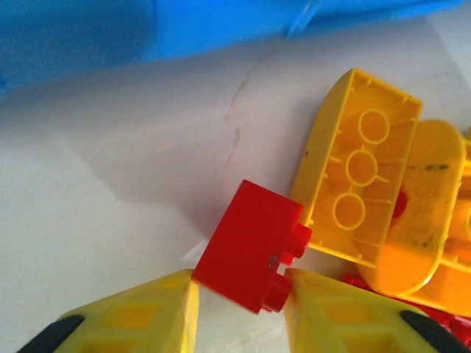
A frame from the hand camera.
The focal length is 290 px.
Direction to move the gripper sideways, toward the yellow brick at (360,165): right.
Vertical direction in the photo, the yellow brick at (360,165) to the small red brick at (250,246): down.
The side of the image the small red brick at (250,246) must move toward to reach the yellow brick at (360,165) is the right.
